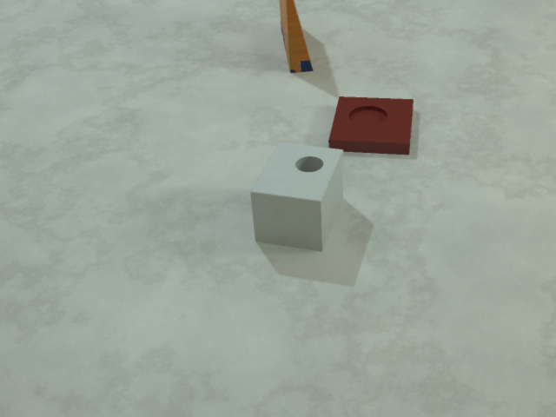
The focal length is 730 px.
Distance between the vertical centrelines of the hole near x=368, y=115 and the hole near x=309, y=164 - 5 inches
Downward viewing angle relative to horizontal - 37°
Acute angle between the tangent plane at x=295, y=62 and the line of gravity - 0°
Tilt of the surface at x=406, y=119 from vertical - 90°
